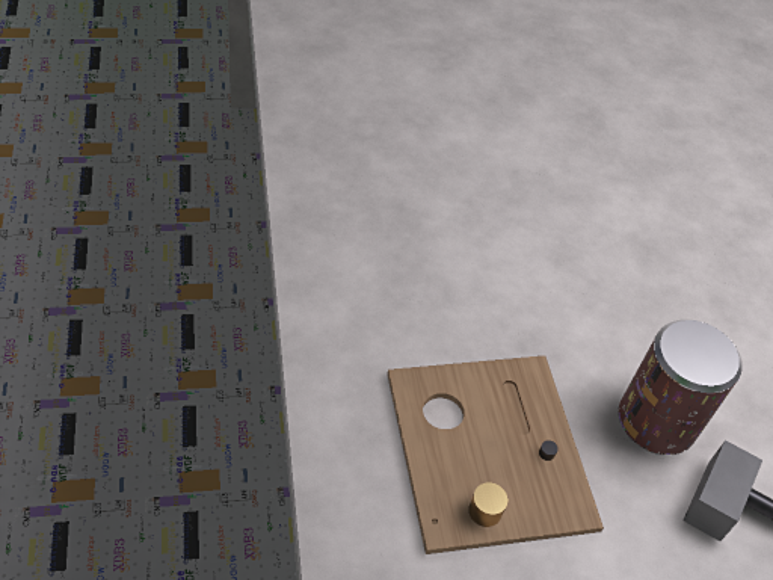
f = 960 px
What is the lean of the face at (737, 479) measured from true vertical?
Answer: 90 degrees
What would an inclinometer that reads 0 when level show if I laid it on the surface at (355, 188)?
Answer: 0 degrees
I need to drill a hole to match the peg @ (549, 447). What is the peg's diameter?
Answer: 1.5 cm
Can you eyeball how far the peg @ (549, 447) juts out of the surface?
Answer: 1.0 cm
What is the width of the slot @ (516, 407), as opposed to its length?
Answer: 1.3 cm
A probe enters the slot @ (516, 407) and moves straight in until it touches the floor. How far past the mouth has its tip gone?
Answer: 0.4 cm
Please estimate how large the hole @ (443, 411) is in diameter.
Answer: 3.7 cm
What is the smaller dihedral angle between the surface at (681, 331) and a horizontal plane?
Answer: 1 degree
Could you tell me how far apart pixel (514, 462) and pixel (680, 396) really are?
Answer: 15.0 cm
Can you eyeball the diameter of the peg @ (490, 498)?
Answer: 2.8 cm
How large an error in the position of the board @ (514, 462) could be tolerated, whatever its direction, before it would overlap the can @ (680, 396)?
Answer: 5.0 cm
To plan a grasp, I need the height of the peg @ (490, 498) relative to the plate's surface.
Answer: 2.4 cm
